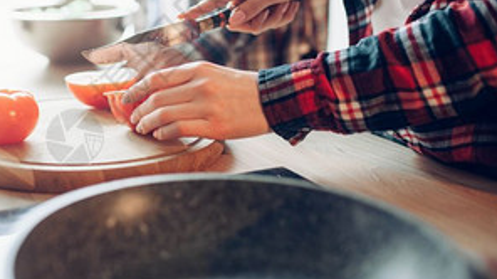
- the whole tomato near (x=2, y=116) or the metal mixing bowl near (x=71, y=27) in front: whole tomato
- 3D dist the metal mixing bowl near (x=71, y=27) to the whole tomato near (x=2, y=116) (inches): 20.2
